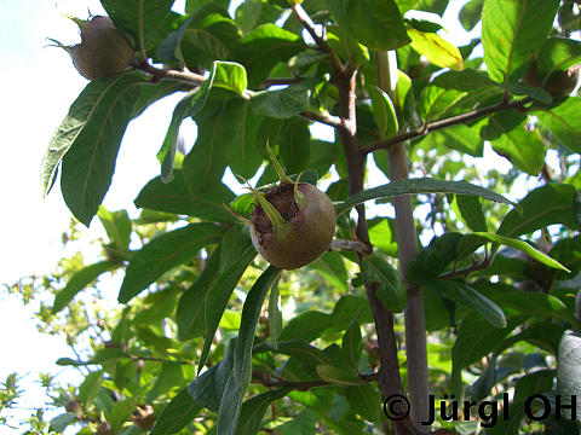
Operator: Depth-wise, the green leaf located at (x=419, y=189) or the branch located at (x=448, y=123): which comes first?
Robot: green leaf
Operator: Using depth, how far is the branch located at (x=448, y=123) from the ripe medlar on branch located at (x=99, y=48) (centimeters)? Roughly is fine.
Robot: 22
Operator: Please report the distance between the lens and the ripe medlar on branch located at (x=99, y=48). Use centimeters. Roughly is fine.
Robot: 48
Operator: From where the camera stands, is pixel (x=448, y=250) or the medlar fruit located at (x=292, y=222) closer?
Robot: medlar fruit located at (x=292, y=222)
